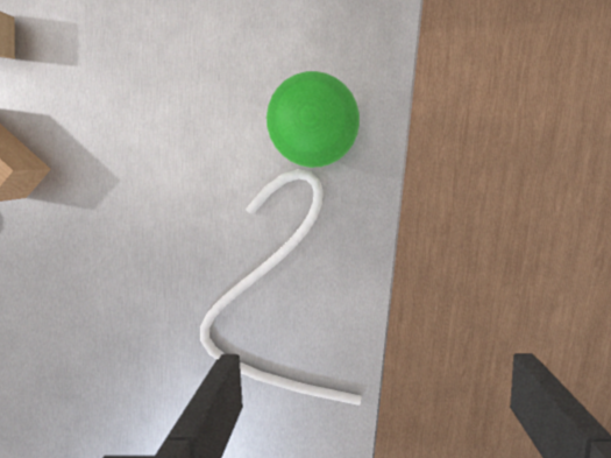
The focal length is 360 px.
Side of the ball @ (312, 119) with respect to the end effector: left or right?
left
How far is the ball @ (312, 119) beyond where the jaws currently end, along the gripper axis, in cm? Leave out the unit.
6.8
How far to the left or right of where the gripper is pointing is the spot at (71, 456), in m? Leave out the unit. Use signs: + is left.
+0.234
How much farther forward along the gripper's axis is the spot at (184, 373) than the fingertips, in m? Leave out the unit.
0.123
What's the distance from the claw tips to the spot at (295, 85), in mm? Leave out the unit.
152
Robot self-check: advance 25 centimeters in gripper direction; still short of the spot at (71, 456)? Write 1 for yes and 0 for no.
0
